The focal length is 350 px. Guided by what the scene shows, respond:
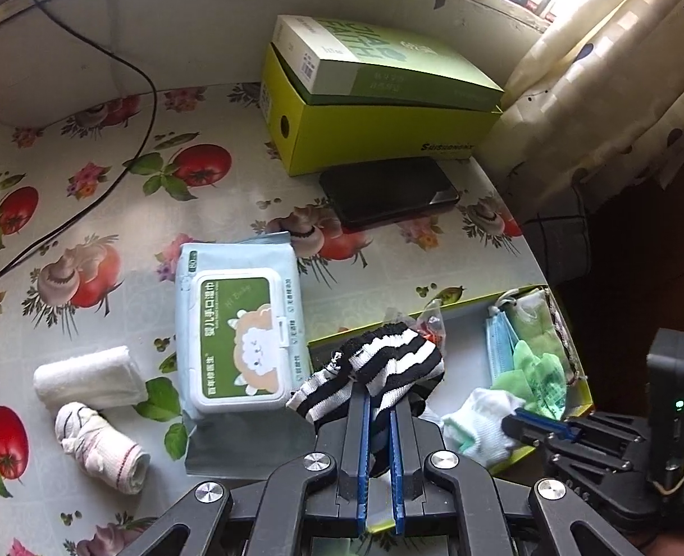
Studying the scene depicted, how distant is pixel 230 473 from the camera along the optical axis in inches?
8.04

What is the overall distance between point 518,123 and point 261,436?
490 millimetres

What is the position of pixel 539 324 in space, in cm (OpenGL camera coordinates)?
(20.7, -4.7, -31.8)

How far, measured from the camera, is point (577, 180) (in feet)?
1.477

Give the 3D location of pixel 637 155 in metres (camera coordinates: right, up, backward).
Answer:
(0.696, 0.318, -0.565)

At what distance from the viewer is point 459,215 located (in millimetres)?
408

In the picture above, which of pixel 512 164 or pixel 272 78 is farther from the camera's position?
pixel 512 164

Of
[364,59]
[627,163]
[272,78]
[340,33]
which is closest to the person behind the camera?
[364,59]

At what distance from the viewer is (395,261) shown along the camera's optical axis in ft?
1.146

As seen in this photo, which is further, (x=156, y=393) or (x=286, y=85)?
(x=286, y=85)

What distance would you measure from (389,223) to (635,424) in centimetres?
31.1

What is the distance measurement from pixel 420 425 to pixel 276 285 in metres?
0.165

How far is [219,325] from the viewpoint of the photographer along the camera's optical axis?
21.2cm

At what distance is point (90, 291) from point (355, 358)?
0.279m

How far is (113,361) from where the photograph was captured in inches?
8.18

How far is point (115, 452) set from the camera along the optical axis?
0.581ft

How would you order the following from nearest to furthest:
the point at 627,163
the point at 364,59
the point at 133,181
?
the point at 364,59 → the point at 133,181 → the point at 627,163

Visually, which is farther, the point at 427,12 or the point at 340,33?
the point at 427,12

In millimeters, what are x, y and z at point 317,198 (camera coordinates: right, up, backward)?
(-27, 85, -364)

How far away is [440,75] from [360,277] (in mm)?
226

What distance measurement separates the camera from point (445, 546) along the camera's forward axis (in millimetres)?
227

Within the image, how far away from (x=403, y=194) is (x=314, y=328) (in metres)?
0.189

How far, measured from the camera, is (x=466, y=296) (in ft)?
1.154
